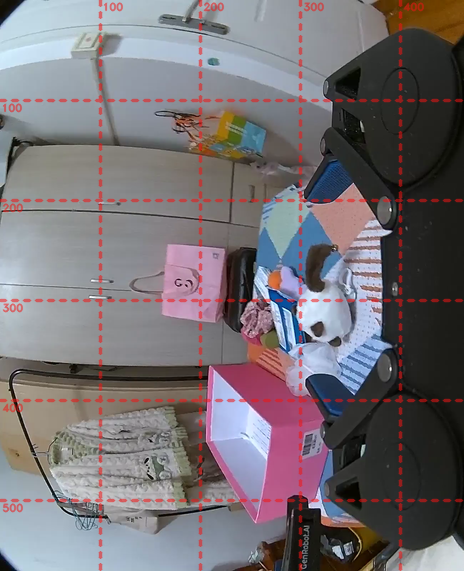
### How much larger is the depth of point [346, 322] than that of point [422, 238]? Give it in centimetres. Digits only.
26.8

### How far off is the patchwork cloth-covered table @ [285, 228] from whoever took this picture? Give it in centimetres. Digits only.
51.1

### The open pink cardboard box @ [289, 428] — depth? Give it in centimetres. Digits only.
30.6

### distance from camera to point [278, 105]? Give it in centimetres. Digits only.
73.3

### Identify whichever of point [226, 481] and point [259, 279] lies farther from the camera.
point [226, 481]

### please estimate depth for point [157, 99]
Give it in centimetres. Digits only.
71.7

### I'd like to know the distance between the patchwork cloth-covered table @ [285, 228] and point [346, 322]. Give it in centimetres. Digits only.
26.0

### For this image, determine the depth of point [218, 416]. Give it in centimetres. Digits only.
56.4

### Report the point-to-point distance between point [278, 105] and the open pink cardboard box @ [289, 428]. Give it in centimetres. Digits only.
90.6

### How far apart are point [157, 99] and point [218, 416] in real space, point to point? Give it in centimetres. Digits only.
100.6

